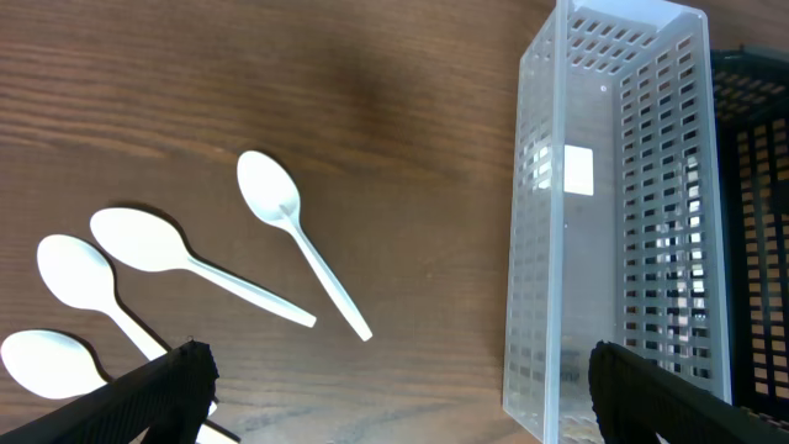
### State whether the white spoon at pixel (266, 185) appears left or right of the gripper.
Left.

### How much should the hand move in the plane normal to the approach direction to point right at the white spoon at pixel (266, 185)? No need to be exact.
10 cm to the left / 4 cm down.

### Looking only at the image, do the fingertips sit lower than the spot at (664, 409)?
No.

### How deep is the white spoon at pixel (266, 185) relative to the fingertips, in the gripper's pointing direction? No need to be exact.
Around 22 cm.

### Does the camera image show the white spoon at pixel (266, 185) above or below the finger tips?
Above.

